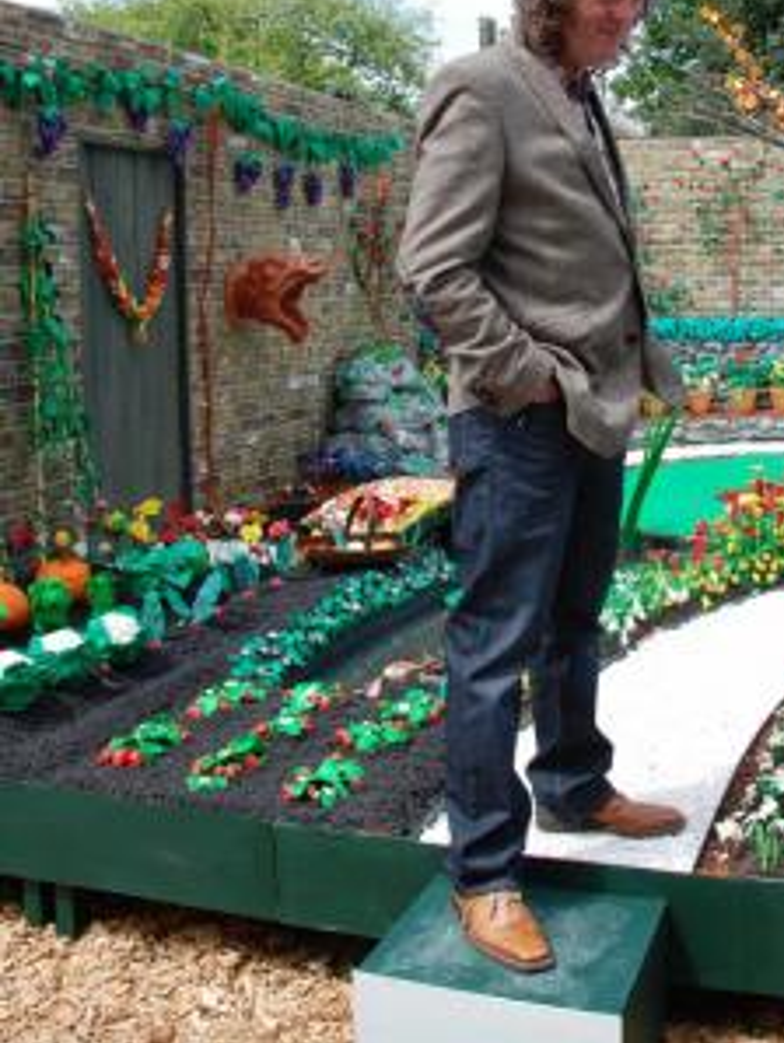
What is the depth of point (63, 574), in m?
4.59
